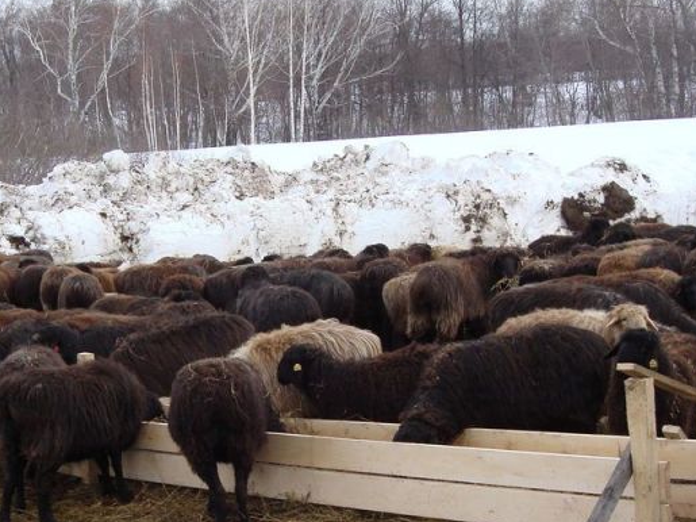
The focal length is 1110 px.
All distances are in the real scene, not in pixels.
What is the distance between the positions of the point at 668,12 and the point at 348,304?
32180mm

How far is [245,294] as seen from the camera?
43.9ft

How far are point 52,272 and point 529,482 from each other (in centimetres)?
1251

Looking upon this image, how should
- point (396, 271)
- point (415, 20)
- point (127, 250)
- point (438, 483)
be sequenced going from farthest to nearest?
point (415, 20) > point (127, 250) > point (396, 271) > point (438, 483)

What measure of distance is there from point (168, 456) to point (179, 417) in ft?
3.50

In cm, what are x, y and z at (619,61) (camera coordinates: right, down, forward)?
(1059, -775, 4549)

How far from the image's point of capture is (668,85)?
43183 millimetres

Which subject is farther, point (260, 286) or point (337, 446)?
point (260, 286)

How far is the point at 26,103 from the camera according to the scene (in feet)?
142

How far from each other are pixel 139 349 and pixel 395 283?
15.7ft

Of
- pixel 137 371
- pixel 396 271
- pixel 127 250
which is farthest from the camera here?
pixel 127 250

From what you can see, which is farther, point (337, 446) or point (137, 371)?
point (137, 371)

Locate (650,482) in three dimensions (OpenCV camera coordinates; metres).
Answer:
(1.70, 1.25, 6.32)

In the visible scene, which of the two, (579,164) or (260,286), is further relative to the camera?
(579,164)

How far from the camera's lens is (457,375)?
8.18 meters

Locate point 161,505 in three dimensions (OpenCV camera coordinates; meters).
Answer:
(-1.41, 1.85, 8.26)

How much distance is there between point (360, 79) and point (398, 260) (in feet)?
107

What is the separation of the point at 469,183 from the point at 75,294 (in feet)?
37.9

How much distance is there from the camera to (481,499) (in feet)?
22.9

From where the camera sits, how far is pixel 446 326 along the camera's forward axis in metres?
13.2

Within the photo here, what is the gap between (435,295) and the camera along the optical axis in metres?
13.1

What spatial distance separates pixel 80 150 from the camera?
40967mm

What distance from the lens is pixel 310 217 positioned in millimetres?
26061
